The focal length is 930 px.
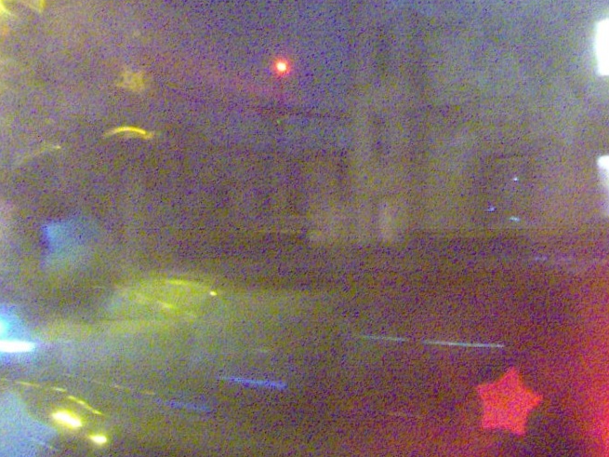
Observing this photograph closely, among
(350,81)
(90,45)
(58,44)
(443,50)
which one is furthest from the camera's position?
(350,81)

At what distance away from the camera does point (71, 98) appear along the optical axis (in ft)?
57.5

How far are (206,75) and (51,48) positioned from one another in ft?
36.4

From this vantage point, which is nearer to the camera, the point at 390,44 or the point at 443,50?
the point at 443,50

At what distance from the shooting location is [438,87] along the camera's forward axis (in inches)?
893

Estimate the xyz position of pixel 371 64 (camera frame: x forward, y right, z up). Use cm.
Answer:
(3393, 248, 580)

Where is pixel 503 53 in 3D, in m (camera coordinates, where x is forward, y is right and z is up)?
(22.00, 4.81, 4.08)

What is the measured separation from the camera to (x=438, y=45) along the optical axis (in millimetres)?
22712

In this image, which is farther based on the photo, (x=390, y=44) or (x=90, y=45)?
(x=390, y=44)

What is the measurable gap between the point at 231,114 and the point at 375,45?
18071mm

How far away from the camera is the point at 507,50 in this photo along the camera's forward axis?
70.5ft

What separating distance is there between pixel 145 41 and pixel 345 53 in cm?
1901

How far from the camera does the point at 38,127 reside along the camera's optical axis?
58.3 meters

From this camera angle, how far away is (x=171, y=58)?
17.3m

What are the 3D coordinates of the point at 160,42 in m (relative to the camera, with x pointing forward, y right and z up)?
(17.42, -2.61, 3.31)

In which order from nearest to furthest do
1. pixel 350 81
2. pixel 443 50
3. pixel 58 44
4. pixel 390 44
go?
pixel 443 50
pixel 58 44
pixel 390 44
pixel 350 81

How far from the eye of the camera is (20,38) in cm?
2731

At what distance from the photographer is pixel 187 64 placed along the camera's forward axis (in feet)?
61.0

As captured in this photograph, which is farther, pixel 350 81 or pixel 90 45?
pixel 350 81

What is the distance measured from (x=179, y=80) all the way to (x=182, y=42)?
688 millimetres

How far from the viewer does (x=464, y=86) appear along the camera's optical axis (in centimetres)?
2204

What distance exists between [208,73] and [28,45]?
451 inches

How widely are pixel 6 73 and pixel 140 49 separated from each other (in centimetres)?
965
